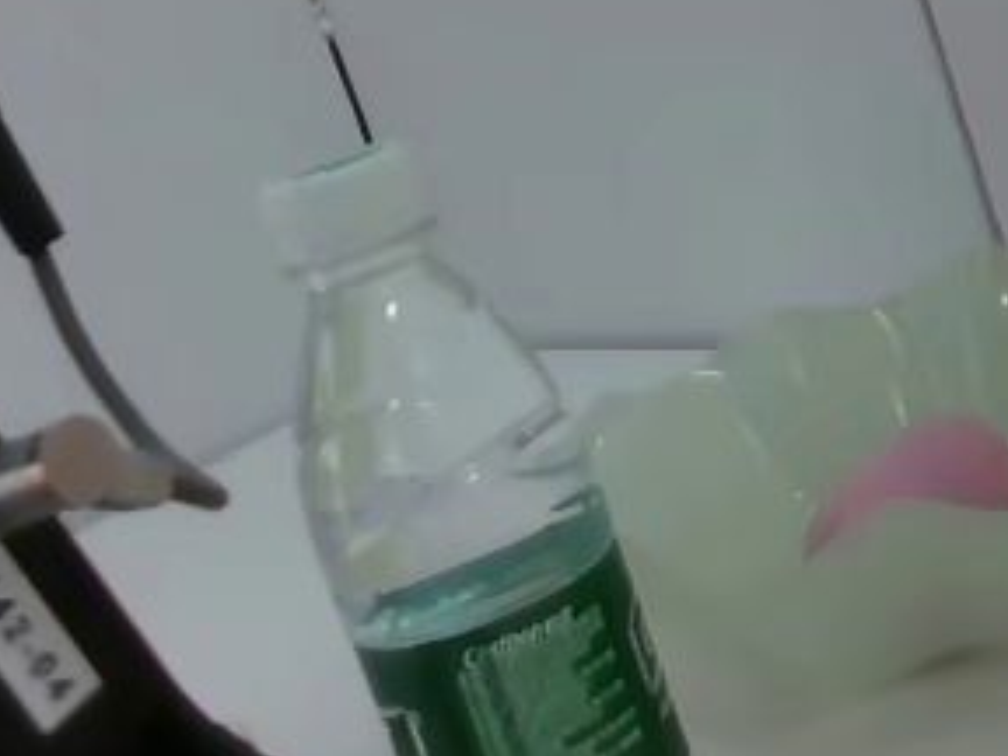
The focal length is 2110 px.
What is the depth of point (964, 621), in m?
0.512
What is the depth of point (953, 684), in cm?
52.3
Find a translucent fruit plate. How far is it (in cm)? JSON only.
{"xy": [708, 505], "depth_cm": 62.9}
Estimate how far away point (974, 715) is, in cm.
50.3
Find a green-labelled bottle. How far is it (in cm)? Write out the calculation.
Location: (477, 610)
Edge pixels: (341, 613), (606, 511)
Apparent span = √((606 − 341)² + (613 − 511)²) = 284 px
Actual span ≈ 5.7 cm
Depth = focal length × actual span / apparent span = 2110 × 5.7 / 284 = 42.3 cm
